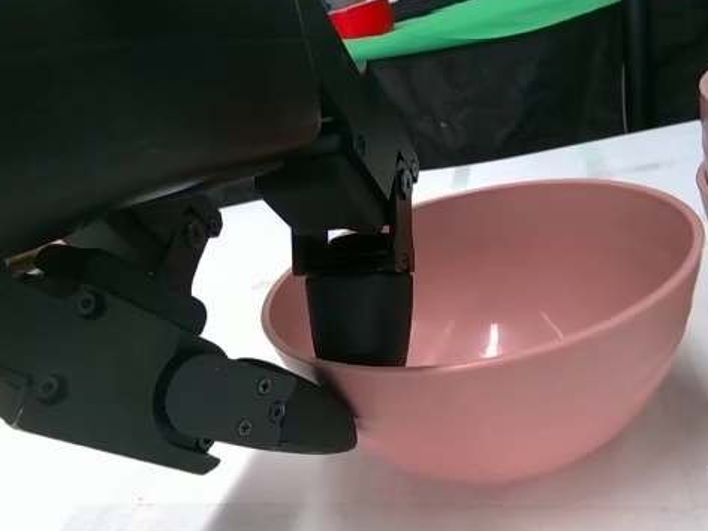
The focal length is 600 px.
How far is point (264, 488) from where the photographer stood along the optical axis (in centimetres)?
18.0

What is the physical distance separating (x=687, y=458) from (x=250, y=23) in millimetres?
149

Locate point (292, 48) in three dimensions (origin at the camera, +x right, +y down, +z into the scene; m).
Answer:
(-0.008, -0.030, 0.082)

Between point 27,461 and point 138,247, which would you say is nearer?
point 138,247

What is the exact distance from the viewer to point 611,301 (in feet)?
0.635

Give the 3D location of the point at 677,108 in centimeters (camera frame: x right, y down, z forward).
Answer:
(34.8, -16.9, 65.8)

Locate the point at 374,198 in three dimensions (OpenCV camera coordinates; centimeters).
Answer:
(0.4, -1.3, 11.9)

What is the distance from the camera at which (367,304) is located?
13.2 centimetres

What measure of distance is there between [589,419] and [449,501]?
5.2 centimetres

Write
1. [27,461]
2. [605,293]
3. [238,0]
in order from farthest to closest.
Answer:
1. [27,461]
2. [605,293]
3. [238,0]

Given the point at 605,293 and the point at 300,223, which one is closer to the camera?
the point at 300,223

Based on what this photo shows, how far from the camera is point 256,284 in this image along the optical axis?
1.121 ft

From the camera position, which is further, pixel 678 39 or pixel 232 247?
pixel 678 39

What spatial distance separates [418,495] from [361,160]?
10.1 centimetres

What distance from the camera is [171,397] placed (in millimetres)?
91

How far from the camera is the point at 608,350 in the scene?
11.6cm

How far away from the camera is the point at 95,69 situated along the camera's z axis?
0.059 metres

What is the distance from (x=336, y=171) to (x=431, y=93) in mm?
615

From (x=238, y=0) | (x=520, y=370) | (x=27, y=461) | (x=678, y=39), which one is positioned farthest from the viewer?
(x=678, y=39)

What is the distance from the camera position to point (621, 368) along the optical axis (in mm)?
120

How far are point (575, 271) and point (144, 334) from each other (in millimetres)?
159

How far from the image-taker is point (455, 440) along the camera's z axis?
4.86 inches

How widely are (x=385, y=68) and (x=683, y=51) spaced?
12.26 inches
